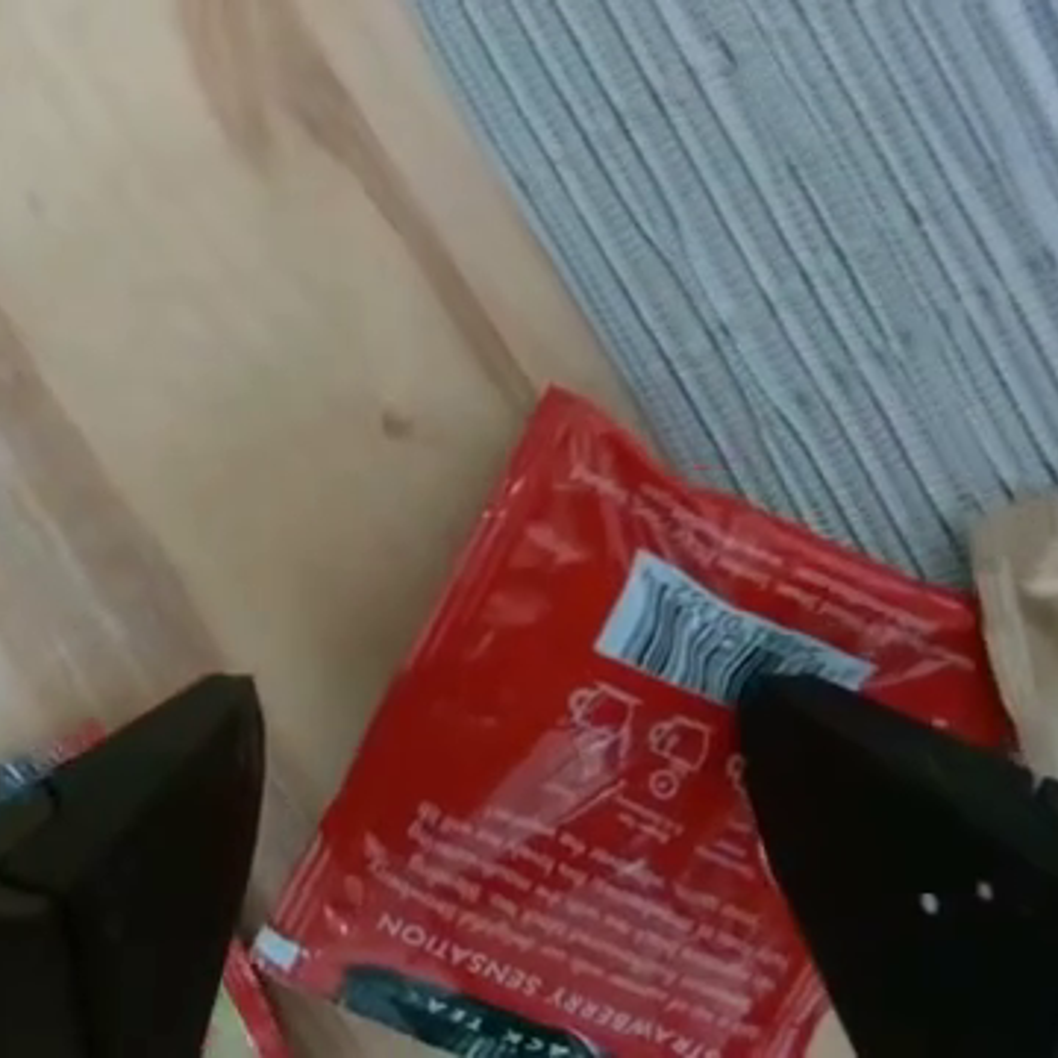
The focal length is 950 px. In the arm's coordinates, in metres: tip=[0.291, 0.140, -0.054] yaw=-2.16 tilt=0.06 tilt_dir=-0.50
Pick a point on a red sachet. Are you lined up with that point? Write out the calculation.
Red sachet: pixel (533, 909)
Spot straight below the gripper: (512, 693)
Gap right in the image: about 0.003 m
Gap up in the image: about -0.024 m
Image right, in the arm's axes = (cos(yaw), sin(yaw)) = (cos(-2.16), sin(-2.16)) = (-0.556, -0.831)
Image up, in the arm's axes = (-sin(yaw), cos(yaw)) = (0.831, -0.556)
Move = gap right * image right + gap up * image up = 0.003 * (-0.556, -0.831) + (-0.024) * (0.831, -0.556) = (-0.022, 0.011) m
Goal = tip + move = (0.291, 0.140) + (-0.022, 0.011) = (0.269, 0.151) m
Length of the move = sqrt((-0.022)^2 + 0.011^2) = 0.025 m
Lined up (within 0.02 m)? 0.025 >= 0.02, so no
